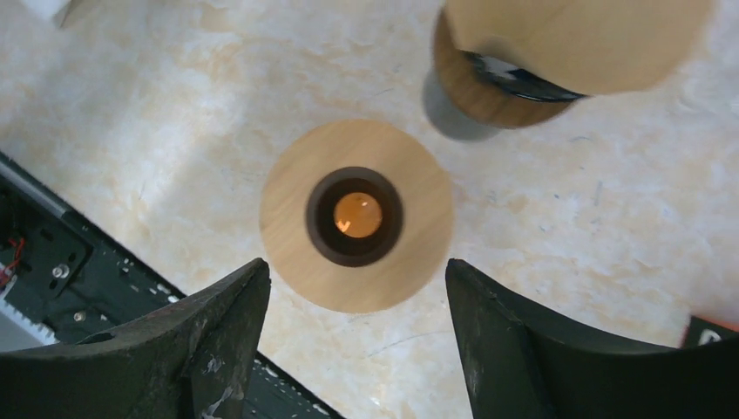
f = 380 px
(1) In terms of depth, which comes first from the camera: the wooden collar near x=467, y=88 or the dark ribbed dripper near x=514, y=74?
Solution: The nearer one is the dark ribbed dripper.
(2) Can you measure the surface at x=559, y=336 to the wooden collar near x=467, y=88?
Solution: Close to 0.179 metres.
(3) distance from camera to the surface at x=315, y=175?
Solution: That's 0.231 metres.
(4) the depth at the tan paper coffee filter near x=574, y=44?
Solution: It's about 0.147 metres away.
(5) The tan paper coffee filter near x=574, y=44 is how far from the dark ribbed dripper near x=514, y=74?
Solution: Roughly 0.024 metres.
